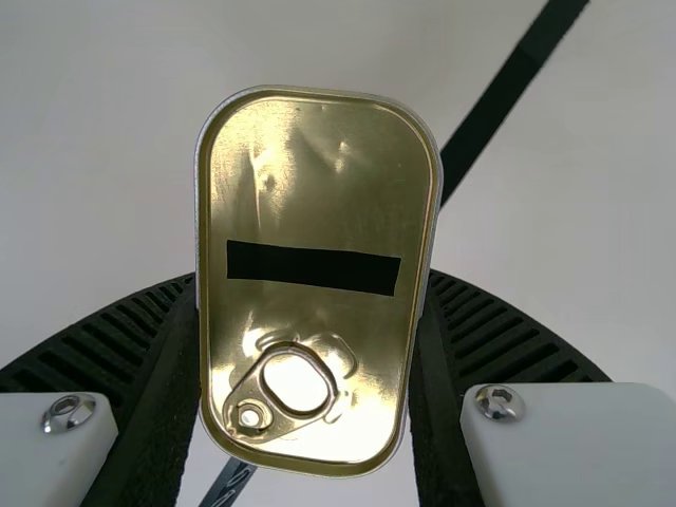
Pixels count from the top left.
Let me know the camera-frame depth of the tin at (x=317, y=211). 94 mm
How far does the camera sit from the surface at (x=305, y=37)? 227 mm
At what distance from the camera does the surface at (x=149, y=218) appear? 243 mm
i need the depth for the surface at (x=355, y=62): 229 mm
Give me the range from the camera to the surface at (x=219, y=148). 93 mm
